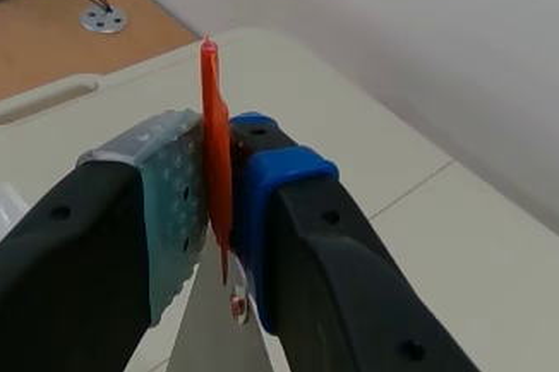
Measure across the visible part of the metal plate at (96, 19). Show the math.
Actual size: about 7.1 cm
Edge pixels: (81, 16), (125, 22)
Apparent size = sqrt((125 - 81)^2 + (22 - 16)^2) = 44 px
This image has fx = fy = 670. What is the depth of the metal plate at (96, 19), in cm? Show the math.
Depth = focal length * actual size / apparent size = 670 * 7.1 / 44 = 108.1 cm
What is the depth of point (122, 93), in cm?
63.3
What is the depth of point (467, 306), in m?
0.52
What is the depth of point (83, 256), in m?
0.09
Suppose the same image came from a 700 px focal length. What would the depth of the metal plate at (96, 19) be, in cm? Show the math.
Depth = focal length * actual size / apparent size = 700 * 7.1 / 44 = 113.0 cm
